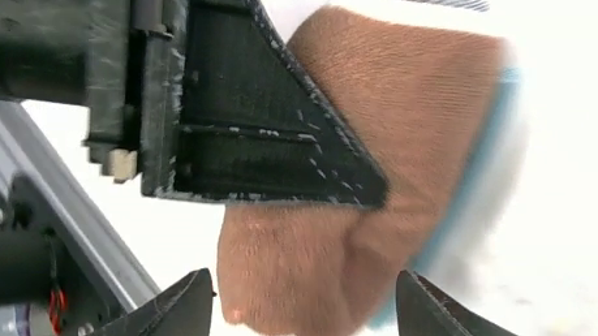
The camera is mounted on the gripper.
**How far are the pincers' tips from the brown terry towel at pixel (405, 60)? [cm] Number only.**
8.1

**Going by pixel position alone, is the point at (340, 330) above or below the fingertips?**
below

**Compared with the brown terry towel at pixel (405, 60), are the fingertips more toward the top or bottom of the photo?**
bottom

